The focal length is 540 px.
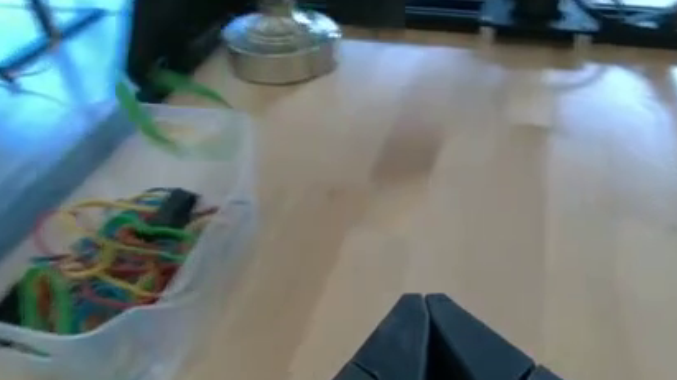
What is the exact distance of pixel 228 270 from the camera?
1.215ft

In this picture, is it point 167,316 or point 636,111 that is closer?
point 167,316

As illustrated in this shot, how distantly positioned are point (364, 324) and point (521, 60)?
0.395 meters

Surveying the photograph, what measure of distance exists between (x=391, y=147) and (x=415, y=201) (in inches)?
3.00

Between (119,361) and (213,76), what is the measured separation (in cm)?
38.9

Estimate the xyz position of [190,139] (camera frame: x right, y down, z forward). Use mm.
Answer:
(-111, -38, 407)

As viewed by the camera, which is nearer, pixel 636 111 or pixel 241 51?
pixel 636 111

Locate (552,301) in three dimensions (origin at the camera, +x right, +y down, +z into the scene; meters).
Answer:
(0.138, 0.072, 0.333)

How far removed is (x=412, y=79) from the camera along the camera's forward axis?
0.569m

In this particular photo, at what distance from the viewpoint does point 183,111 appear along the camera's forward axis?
1.270 ft

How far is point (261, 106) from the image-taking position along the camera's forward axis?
0.545 metres

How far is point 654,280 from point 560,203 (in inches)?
3.55

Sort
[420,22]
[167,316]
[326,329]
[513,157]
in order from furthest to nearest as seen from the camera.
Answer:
[420,22]
[513,157]
[326,329]
[167,316]

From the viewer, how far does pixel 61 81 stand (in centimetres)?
254.2

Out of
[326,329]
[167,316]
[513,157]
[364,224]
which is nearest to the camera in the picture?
[167,316]

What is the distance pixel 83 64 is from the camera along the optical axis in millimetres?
2683

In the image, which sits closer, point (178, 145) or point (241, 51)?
point (178, 145)

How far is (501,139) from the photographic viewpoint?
476mm

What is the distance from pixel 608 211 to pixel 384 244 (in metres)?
0.173

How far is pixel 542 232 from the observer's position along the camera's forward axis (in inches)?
15.04

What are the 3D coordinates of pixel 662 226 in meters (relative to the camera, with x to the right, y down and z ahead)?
(0.238, 0.027, 0.380)

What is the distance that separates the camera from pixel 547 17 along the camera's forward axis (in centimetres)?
62.0

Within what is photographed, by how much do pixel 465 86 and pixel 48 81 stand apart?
98.91 inches
